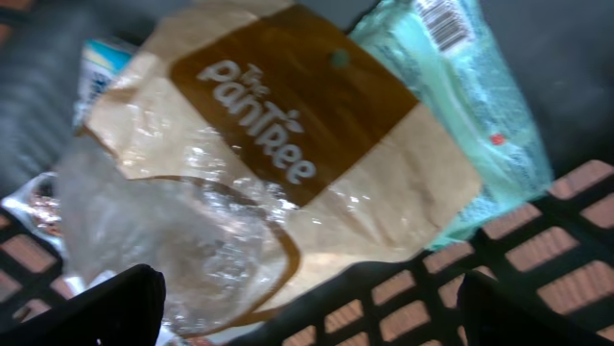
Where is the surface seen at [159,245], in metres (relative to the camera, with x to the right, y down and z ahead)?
(-0.070, 0.033, 0.144)

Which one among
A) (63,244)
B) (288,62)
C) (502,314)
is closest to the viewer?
(502,314)

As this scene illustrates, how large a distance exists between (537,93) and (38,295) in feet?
0.995

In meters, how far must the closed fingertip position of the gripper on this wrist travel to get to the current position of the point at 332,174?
0.042

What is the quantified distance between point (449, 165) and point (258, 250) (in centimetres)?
8.9

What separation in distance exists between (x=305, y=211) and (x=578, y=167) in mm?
142

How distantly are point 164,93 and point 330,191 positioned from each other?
71mm

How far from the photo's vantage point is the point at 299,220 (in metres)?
0.123

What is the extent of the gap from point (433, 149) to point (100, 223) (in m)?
0.157

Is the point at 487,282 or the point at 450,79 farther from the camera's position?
the point at 450,79

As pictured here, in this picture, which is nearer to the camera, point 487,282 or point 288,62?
point 487,282

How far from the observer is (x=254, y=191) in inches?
4.73

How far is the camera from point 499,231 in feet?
0.519

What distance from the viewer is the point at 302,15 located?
13.4cm

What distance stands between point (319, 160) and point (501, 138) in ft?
0.306

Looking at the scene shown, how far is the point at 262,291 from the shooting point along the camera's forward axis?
14.8 cm

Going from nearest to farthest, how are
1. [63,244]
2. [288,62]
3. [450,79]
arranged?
[288,62]
[450,79]
[63,244]

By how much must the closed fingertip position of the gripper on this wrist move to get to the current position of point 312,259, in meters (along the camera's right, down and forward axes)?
(0.002, 0.003, 0.039)

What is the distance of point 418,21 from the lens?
5.64 inches

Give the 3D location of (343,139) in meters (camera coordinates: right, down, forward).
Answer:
(0.013, -0.013, 0.118)

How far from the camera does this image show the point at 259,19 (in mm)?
124

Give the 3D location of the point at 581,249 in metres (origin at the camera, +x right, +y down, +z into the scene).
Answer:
(0.114, 0.031, 0.128)

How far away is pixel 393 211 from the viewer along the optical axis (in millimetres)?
124

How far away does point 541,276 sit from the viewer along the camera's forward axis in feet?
0.430

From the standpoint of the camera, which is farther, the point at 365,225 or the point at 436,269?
the point at 436,269

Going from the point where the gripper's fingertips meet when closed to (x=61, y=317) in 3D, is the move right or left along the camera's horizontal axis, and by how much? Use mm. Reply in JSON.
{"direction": "left", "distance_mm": 49}

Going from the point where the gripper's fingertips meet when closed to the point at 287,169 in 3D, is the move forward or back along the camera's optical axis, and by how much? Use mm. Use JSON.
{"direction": "forward", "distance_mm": 23}
